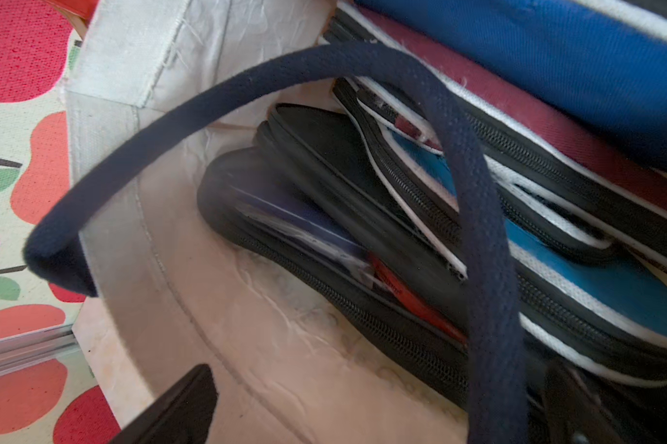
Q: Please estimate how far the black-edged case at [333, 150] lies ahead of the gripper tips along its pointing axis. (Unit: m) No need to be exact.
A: Roughly 0.11 metres.
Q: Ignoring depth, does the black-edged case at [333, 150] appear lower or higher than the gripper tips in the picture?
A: Higher.
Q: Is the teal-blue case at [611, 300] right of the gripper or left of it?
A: Right.
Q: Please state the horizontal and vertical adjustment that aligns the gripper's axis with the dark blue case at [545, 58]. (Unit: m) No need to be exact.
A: Right 0.06 metres, up 0.08 metres.
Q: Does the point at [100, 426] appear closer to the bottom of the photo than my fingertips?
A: Yes.
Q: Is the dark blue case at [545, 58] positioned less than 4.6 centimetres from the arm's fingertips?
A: No.
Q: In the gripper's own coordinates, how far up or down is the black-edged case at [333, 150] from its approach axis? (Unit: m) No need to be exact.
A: Up 0.03 metres.
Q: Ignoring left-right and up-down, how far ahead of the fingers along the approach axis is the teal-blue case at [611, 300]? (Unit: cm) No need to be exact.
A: Roughly 3 centimetres.
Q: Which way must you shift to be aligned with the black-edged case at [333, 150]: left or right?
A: Left.
